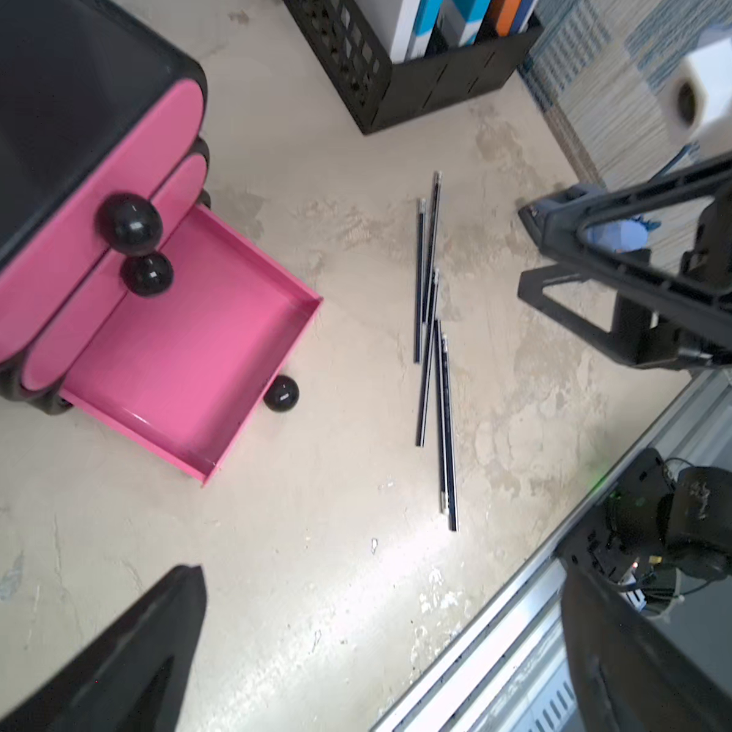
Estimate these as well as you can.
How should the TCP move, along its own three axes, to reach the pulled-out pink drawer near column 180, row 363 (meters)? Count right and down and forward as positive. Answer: -0.178, 0.072, 0.243
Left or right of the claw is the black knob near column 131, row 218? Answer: left
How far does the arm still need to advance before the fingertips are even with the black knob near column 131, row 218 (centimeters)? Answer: 15.0
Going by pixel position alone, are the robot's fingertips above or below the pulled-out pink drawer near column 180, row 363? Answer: Below
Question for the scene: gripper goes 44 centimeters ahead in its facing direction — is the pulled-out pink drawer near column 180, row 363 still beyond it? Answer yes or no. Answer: No
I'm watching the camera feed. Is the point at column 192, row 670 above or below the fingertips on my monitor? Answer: Below
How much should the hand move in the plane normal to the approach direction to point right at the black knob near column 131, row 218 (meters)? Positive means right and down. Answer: -0.130, -0.053
